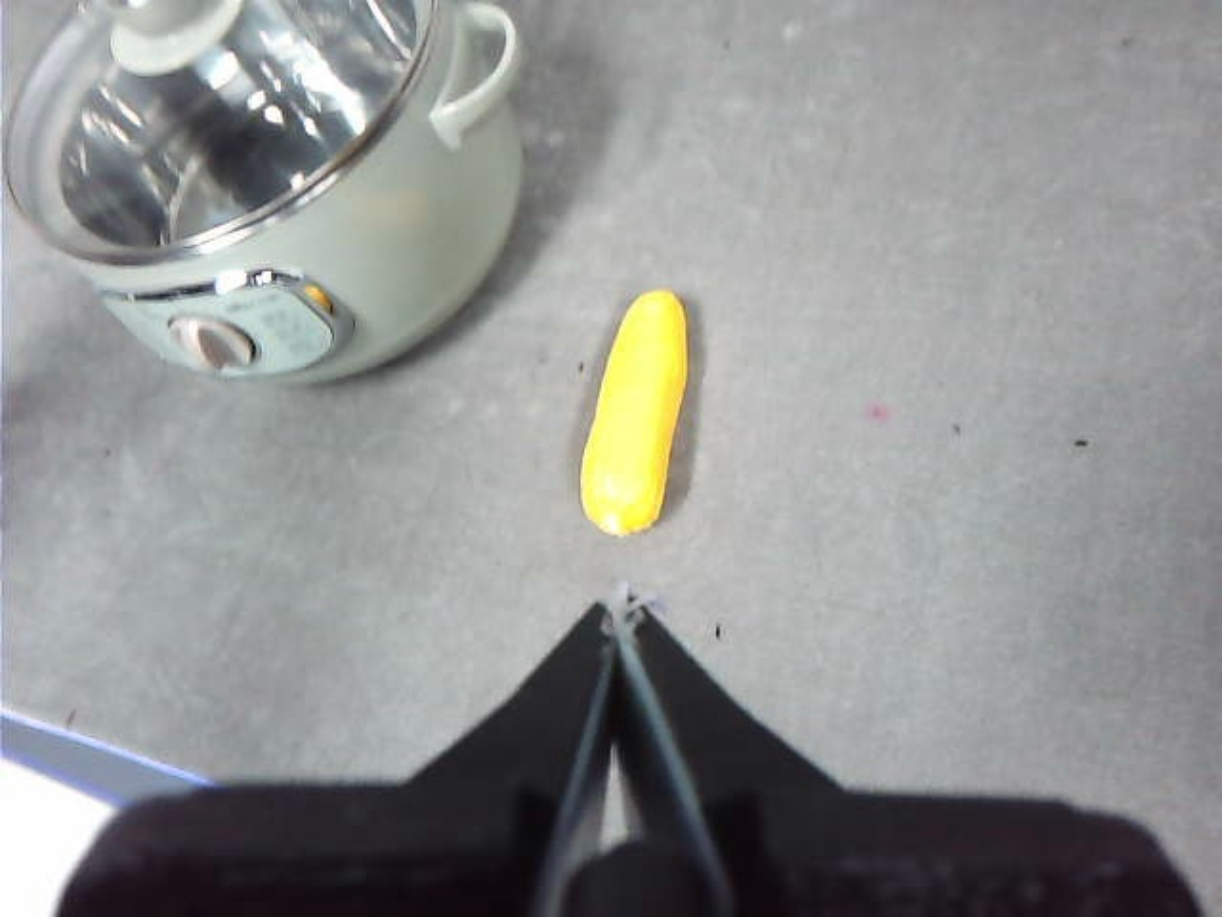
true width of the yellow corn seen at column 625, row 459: 3.9 cm
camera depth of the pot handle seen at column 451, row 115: 40.6 cm
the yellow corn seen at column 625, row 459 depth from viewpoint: 40.8 cm
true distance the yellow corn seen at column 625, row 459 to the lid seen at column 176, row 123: 33.4 cm
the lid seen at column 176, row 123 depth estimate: 49.7 cm
